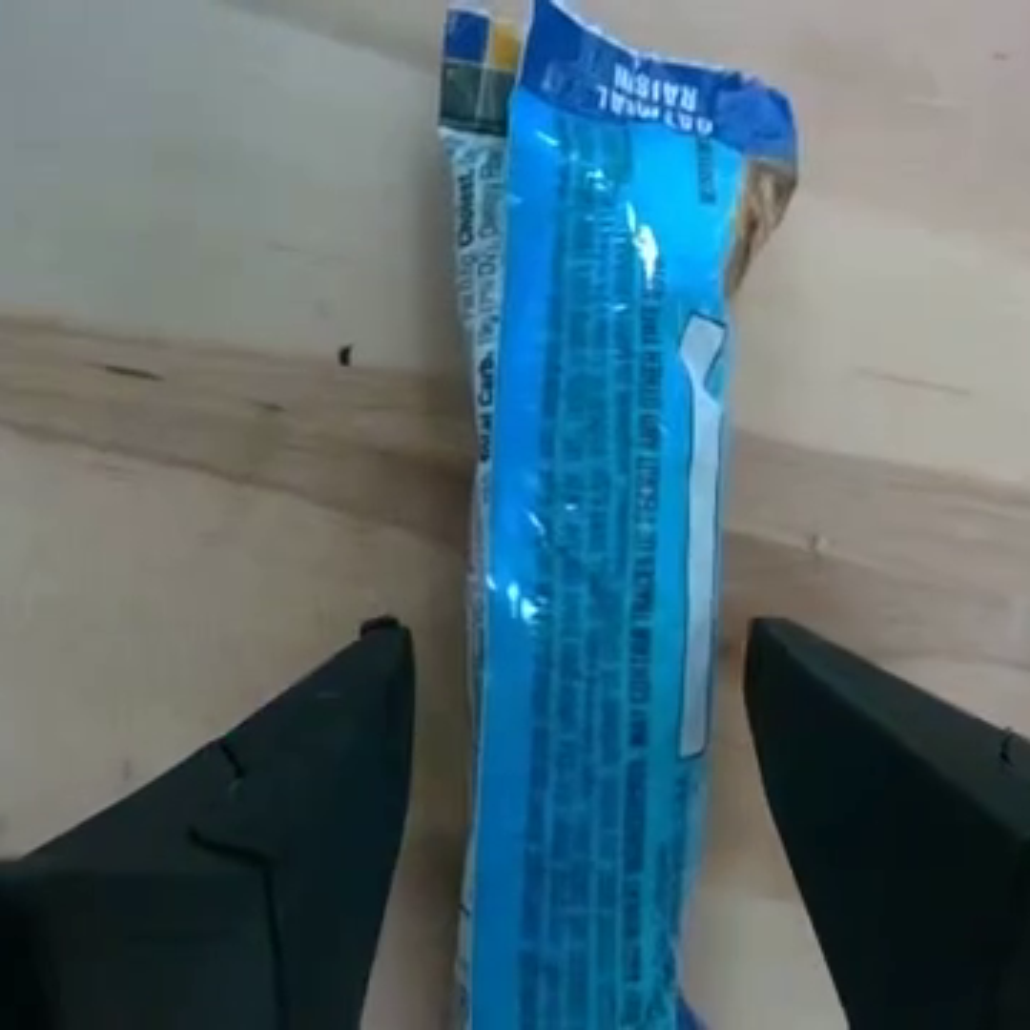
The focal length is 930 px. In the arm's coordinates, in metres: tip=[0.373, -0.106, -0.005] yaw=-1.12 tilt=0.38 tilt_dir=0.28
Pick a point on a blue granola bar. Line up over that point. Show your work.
Blue granola bar: pixel (602, 490)
Going straight down, the gripper lands at: (603, 670)
Offset right in the picture ≈ -0.003 m
Offset up in the picture ≈ 0.021 m
Picture right, in the arm's axes = (cos(yaw), sin(yaw)) = (cos(-1.12), sin(-1.12)) = (0.436, -0.900)
Picture up, in the arm's axes = (-sin(yaw), cos(yaw)) = (0.900, 0.436)
Move = offset right * picture right + offset up * picture up = -0.003 * (0.436, -0.900) + 0.021 * (0.900, 0.436) = (0.018, 0.012) m
Target = tip + move = (0.373, -0.106) + (0.018, 0.012) = (0.391, -0.094) m
Distance to move = sqrt(0.018^2 + 0.012^2) = 0.022 m
Lined up already (within 0.02 m)? 0.022 >= 0.02, so no
